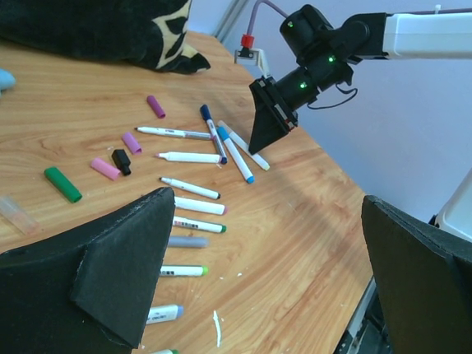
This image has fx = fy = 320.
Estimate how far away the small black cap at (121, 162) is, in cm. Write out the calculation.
Physical size ~ 3.5 cm
Edge pixels: (115, 149), (128, 175)
Size in pixels = sqrt((128 - 115)**2 + (175 - 149)**2) = 29 px
Distance from the camera = focal length * physical size / size in pixels = 320 * 3.5 / 29 = 38.6 cm
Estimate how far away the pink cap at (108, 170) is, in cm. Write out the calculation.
Physical size ~ 3.3 cm
Edge pixels: (92, 161), (118, 176)
Size in pixels = sqrt((118 - 92)**2 + (176 - 161)**2) = 30 px
Distance from the camera = focal length * physical size / size in pixels = 320 * 3.3 / 30 = 35.2 cm
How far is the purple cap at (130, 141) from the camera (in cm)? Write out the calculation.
Physical size ~ 3.1 cm
Edge pixels: (125, 133), (138, 153)
Size in pixels = sqrt((138 - 125)**2 + (153 - 133)**2) = 24 px
Distance from the camera = focal length * physical size / size in pixels = 320 * 3.1 / 24 = 41.3 cm
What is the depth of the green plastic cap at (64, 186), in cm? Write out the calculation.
Physical size ~ 4.5 cm
Edge pixels: (47, 168), (78, 201)
Size in pixels = sqrt((78 - 47)**2 + (201 - 168)**2) = 45 px
Distance from the camera = focal length * physical size / size in pixels = 320 * 4.5 / 45 = 32.0 cm
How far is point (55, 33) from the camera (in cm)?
40.6
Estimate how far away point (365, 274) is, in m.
0.528
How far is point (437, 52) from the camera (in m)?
0.420
